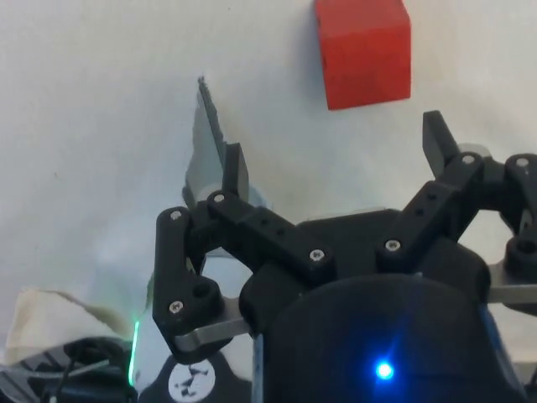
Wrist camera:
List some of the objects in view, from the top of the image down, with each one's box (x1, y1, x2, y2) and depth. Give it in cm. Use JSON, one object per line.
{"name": "red cube", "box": [315, 0, 411, 110], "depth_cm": 28.0}
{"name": "beige cloth", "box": [3, 289, 133, 364], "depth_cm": 55.3}

